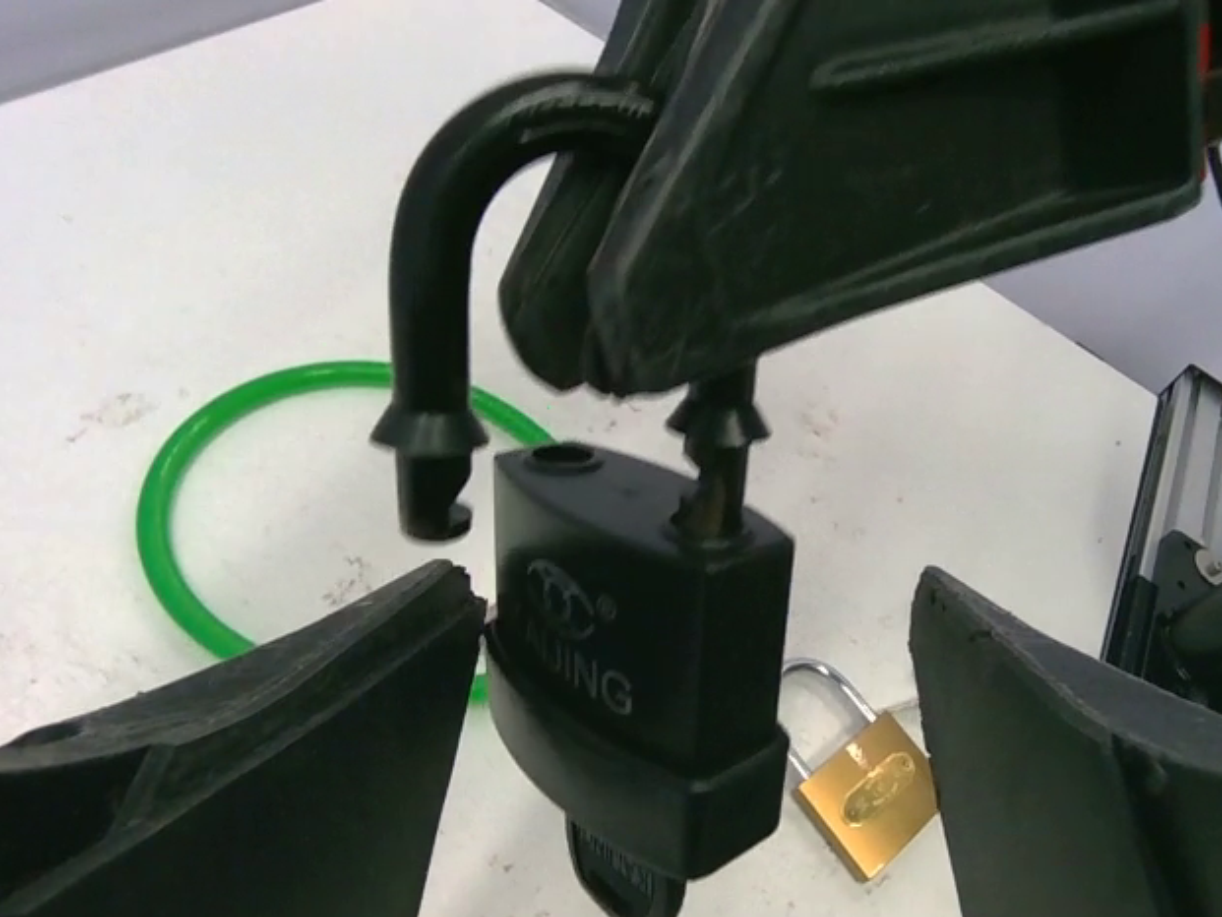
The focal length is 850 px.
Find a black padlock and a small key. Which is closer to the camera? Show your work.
Black padlock: at (636, 638), depth ≈ 10.5 cm
Small key: at (636, 894), depth ≈ 12.5 cm
Depths: 10.5 < 12.5
Closer: black padlock
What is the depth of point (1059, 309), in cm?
74.3
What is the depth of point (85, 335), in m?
0.41
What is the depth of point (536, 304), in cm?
9.2
